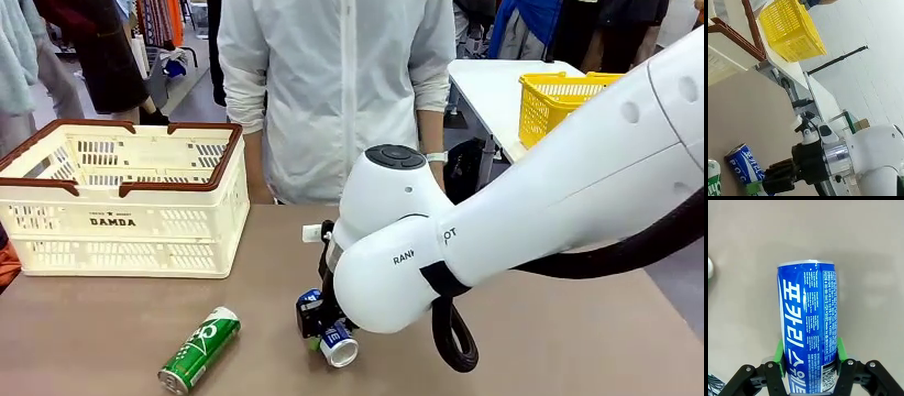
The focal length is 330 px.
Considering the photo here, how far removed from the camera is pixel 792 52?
64.82 inches

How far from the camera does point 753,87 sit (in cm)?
103.9

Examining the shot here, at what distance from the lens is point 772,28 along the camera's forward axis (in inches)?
62.08

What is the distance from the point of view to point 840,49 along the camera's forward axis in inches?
192.14

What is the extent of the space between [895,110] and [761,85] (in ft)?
11.851

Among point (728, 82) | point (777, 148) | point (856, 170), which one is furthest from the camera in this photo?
point (777, 148)

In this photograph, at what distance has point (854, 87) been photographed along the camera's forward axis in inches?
186.38

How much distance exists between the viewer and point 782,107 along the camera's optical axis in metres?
1.258

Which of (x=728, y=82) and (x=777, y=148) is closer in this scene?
(x=728, y=82)

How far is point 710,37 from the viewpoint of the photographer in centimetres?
41.9

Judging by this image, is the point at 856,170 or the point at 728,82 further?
the point at 728,82

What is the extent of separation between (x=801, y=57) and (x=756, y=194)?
3.643 ft

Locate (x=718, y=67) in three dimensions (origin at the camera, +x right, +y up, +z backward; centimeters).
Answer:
(-13.5, 4.7, -50.2)

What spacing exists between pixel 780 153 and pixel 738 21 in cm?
55.2

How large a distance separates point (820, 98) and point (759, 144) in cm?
241.5

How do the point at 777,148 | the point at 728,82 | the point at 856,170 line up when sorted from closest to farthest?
1. the point at 856,170
2. the point at 728,82
3. the point at 777,148

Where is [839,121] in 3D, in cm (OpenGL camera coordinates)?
(32.6, -23.5, -326.0)

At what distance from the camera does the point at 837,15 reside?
16.257 ft

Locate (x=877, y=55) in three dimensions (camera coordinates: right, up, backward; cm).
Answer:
(102.4, 60.0, -465.5)

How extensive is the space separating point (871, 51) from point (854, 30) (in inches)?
15.95

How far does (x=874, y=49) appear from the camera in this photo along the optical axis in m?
4.686

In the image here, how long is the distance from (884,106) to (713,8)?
415.0cm
